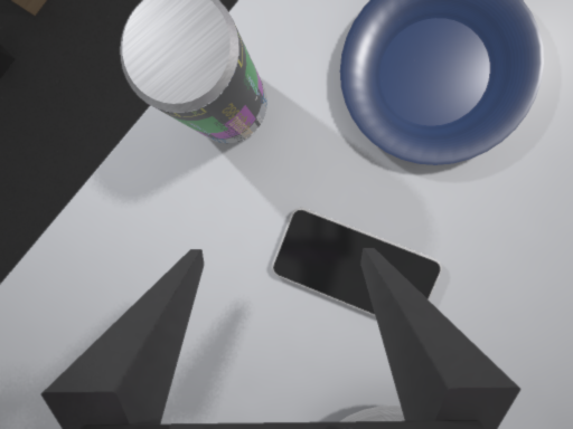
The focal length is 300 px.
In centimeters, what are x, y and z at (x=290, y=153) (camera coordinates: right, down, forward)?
(0.4, -5.7, 28.4)

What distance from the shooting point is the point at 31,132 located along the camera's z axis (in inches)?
50.99

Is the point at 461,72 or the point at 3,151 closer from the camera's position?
the point at 461,72

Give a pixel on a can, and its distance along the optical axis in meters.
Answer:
(194, 67), 0.177 meters

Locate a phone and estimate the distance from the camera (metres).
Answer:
(336, 258), 0.276 metres

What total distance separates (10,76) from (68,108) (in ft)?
0.982

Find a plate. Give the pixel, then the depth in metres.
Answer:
(441, 75), 0.263 metres

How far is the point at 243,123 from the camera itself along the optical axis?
24.5cm

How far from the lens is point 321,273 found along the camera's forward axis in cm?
27.8

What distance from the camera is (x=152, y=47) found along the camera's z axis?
179 millimetres

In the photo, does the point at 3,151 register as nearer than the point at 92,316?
No

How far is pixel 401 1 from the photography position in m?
0.257

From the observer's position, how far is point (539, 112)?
0.855ft

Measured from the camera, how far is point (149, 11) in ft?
0.585

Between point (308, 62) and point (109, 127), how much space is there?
125.8 centimetres

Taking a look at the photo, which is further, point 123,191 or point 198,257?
point 123,191

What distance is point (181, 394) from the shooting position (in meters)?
0.307

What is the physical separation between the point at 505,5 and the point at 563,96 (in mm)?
91

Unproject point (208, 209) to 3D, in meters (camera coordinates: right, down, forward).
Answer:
(-0.075, -0.005, 0.294)

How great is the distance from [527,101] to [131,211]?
14.44 inches
